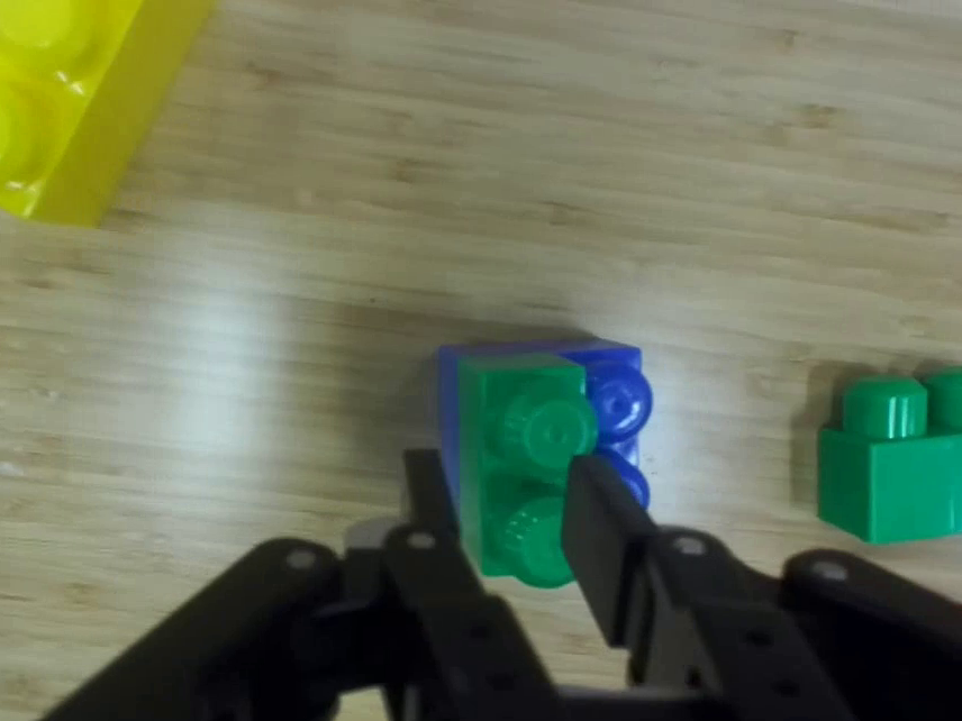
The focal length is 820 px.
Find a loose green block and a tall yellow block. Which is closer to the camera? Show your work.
Loose green block: pixel (927, 484), depth ≈ 30.6 cm
Tall yellow block: pixel (124, 113), depth ≈ 25.4 cm
Compare the depths: 25.4 < 30.6
Answer: tall yellow block
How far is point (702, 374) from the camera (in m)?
0.32
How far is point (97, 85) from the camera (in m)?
0.22
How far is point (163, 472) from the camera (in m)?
0.32
